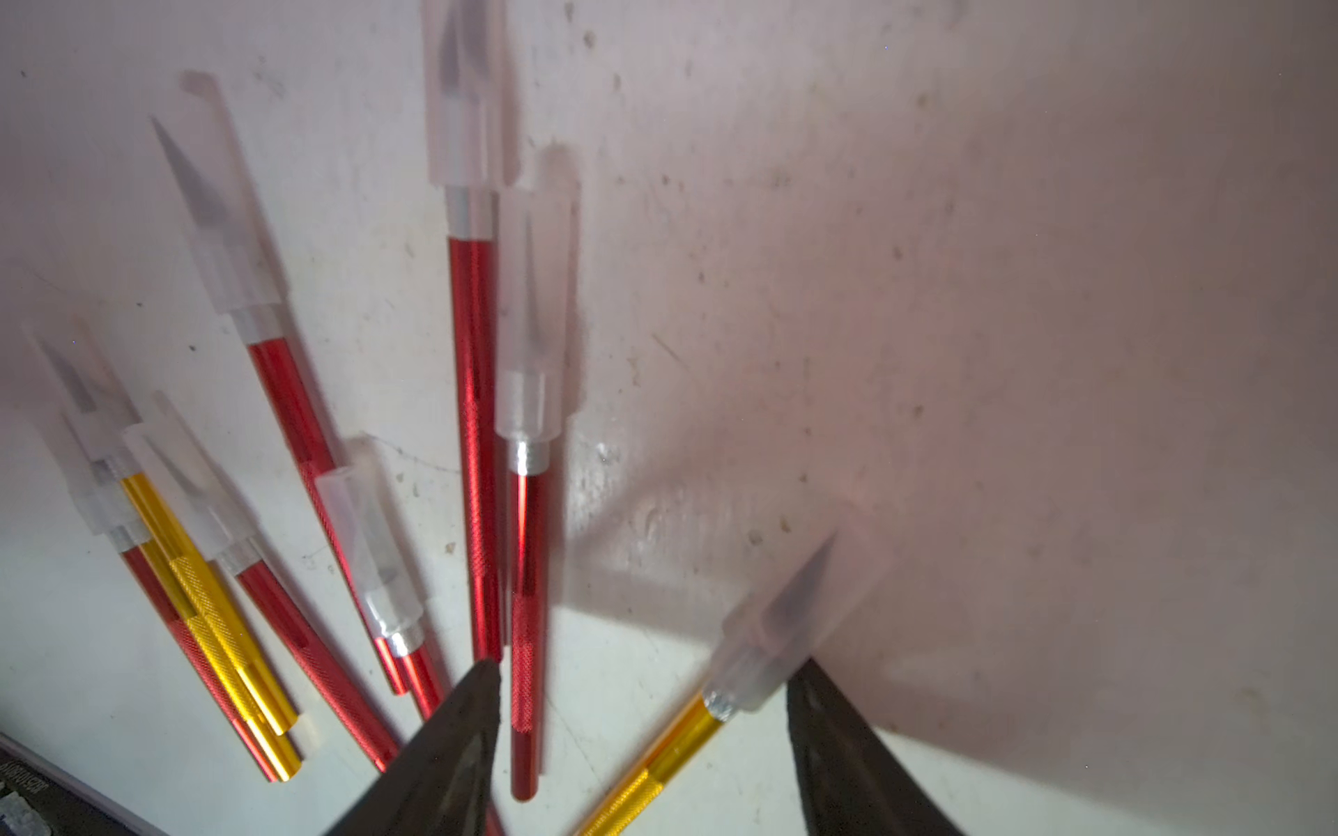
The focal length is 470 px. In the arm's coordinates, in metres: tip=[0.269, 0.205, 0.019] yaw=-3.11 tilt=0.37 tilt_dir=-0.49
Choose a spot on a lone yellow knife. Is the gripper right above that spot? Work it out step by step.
Lone yellow knife: at (672, 746)
Where the gripper would land: (666, 639)
Error right in the picture ≈ 0.003 m
Error up in the picture ≈ -0.025 m
Picture right, in the arm's axes = (cos(yaw), sin(yaw)) = (cos(-3.11), sin(-3.11)) = (-1.000, -0.032)
Picture up, in the arm's axes = (-sin(yaw), cos(yaw)) = (0.032, -1.000)
Move = error right * picture right + error up * picture up = 0.003 * (-1.000, -0.032) + (-0.025) * (0.032, -1.000) = (-0.004, 0.025) m
Goal = tip + move = (0.269, 0.205) + (-0.004, 0.025) = (0.265, 0.230) m
Distance to move = sqrt((-0.004)^2 + 0.025^2) = 0.025 m
Lined up (within 0.02 m)? 0.025 >= 0.02, so no
